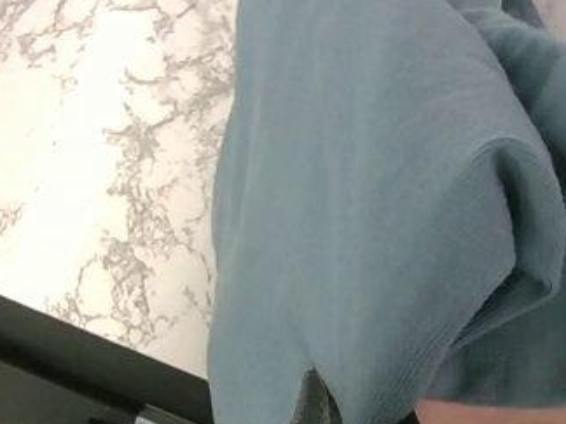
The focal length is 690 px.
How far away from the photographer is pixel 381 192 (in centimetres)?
11.9

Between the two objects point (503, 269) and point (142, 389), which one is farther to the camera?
point (142, 389)

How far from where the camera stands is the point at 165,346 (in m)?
0.405

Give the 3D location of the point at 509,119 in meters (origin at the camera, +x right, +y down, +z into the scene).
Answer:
(0.041, -0.017, 0.122)

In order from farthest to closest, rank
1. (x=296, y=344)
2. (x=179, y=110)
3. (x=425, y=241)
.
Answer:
(x=179, y=110) > (x=296, y=344) > (x=425, y=241)

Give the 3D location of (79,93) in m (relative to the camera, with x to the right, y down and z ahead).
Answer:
(-0.108, -0.063, 0.395)

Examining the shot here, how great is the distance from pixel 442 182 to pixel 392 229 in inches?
0.45

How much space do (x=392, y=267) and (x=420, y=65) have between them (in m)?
0.046

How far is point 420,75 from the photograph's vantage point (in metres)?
0.133

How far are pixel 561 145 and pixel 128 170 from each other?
11.12 inches

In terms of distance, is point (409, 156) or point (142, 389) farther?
point (142, 389)

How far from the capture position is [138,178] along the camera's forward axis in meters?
0.396

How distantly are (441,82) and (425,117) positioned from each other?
0.012m

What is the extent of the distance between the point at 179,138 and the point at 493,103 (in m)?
0.282

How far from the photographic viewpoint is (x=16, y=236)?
1.337ft

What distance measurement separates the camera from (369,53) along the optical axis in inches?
5.63

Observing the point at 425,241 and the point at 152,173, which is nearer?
the point at 425,241

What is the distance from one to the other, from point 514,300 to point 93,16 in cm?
32.7

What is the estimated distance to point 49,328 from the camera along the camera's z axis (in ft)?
1.357

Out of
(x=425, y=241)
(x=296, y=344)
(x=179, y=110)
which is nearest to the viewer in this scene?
(x=425, y=241)

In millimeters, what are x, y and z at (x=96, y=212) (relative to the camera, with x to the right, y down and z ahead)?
(-103, 1, 401)

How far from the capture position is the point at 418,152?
11.8cm

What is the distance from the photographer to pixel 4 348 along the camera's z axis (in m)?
0.418
